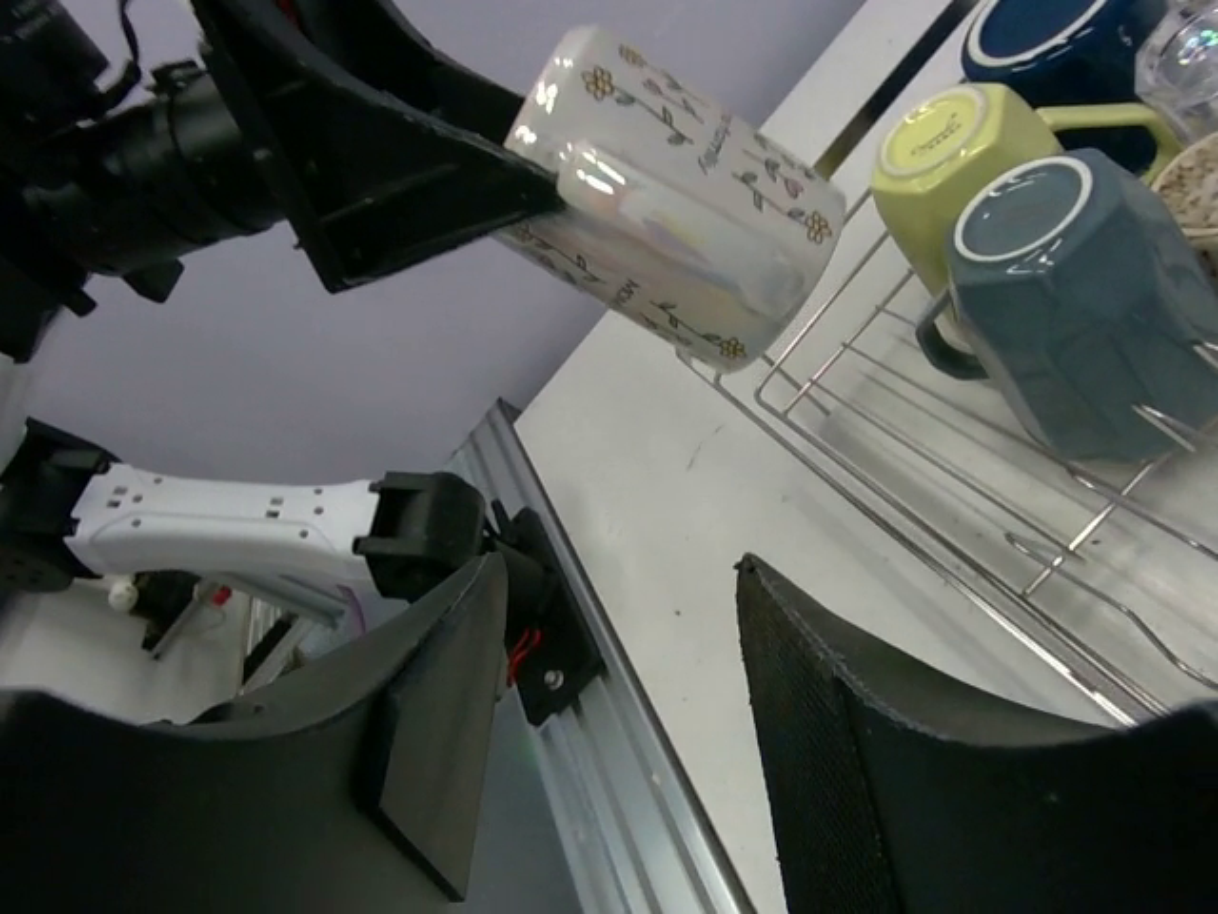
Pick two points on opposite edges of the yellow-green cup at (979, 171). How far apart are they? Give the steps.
Real span ≈ 10.3 cm
Edge pixels: (886, 222), (1104, 105)
Span in pixels = √((1104 - 886)² + (222 - 105)²) = 247 px
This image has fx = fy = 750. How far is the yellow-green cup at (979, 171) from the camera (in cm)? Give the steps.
Depth = focal length × real span / span in pixels = 750 × 10.3 / 247 = 31.3 cm
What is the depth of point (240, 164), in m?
0.266
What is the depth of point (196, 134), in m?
0.262
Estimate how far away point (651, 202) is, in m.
0.242
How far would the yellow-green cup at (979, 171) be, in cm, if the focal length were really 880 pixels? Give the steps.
Depth = focal length × real span / span in pixels = 880 × 10.3 / 247 = 36.7 cm
